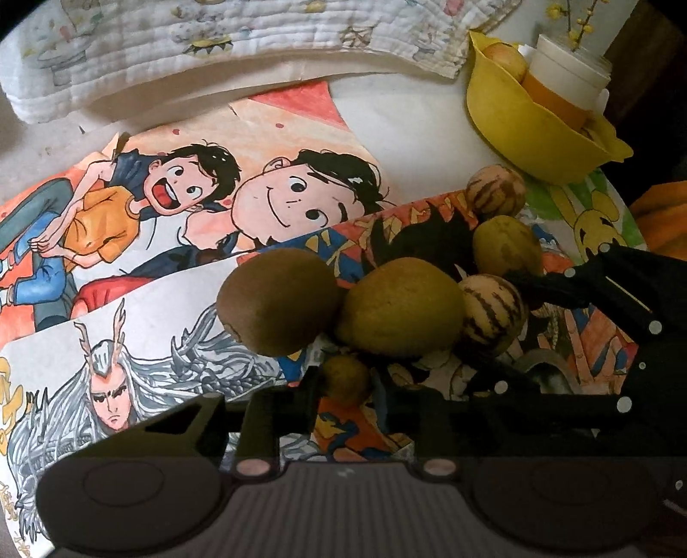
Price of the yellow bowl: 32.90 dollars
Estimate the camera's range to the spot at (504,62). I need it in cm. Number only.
23.1
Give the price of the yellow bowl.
The yellow bowl costs 32.90 dollars.
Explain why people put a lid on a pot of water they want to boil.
A lid keeps heat and steam in, so the water boils sooner.
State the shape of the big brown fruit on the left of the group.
It is a rounded oval, a bit like an egg.
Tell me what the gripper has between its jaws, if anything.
A small, round, brownish fruit-like object is between the gripper's jaws.
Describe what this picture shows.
A black gripper reaches over a surface covered with cartoon-style drawings, with several fruits in the middle, a quilted cloth along the top and a yellow bowl holding a cup in the upper right.
